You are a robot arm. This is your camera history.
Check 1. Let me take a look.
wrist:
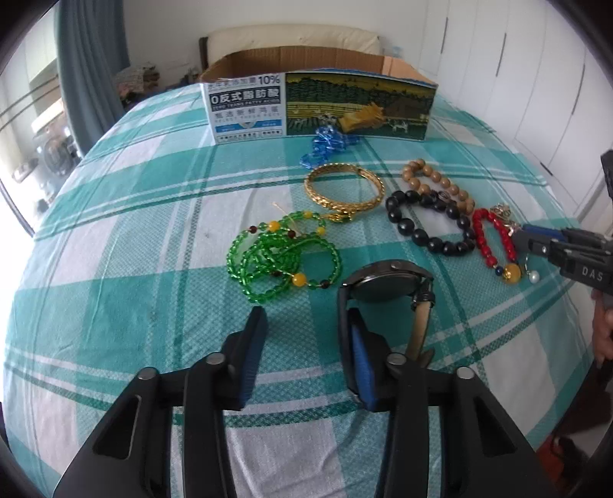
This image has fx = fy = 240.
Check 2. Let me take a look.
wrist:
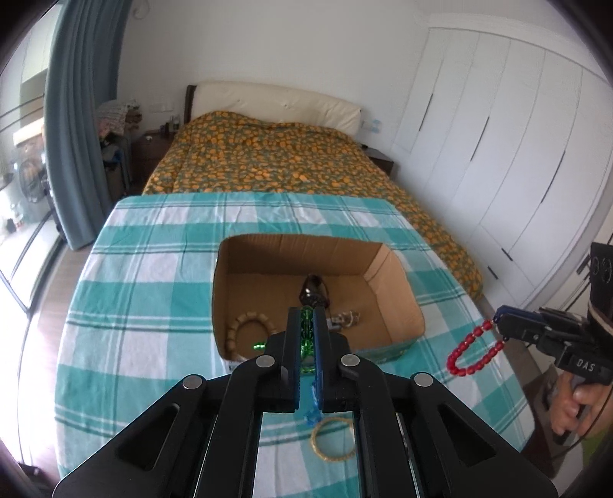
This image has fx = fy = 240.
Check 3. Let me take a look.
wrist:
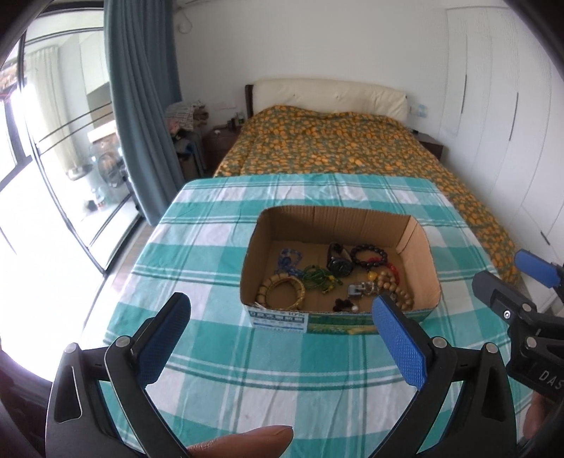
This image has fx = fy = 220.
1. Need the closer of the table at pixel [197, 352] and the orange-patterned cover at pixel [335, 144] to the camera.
The table
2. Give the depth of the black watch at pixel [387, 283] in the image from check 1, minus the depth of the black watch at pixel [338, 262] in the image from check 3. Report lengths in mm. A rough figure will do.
-258mm
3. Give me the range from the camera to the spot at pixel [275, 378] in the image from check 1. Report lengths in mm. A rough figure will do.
Approximately 107mm
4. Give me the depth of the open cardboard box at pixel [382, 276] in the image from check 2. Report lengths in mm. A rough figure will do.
Approximately 428mm
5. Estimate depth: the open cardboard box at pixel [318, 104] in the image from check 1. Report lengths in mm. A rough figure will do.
Approximately 219mm
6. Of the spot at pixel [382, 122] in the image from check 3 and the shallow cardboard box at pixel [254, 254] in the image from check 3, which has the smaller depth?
The shallow cardboard box at pixel [254, 254] in the image from check 3
